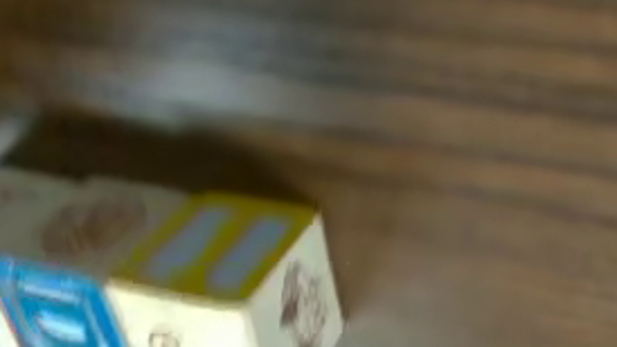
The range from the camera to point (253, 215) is 0.145 m.
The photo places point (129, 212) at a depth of 0.155 m.
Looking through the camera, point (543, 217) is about 0.119 m away.
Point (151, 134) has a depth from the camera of 0.155 m.
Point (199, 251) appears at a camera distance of 0.140 m.
